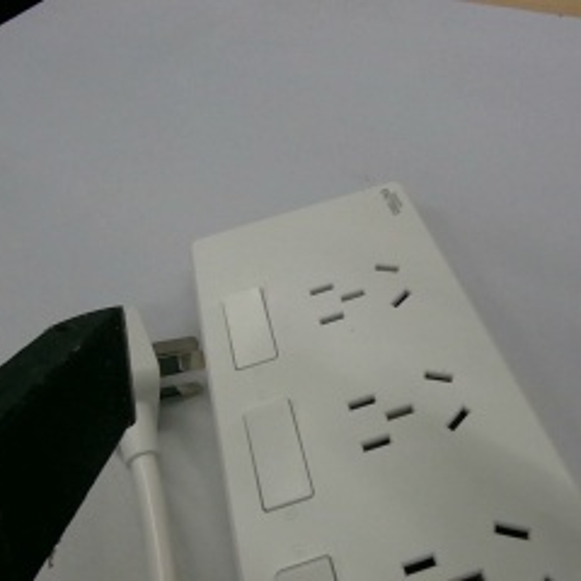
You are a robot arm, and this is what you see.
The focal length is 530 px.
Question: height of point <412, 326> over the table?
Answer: 25 millimeters

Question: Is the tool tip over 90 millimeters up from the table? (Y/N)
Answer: N

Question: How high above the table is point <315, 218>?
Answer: 25 millimeters

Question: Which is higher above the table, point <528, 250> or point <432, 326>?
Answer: point <432, 326>

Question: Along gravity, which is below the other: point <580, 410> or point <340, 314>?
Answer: point <580, 410>

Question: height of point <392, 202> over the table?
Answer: 25 millimeters

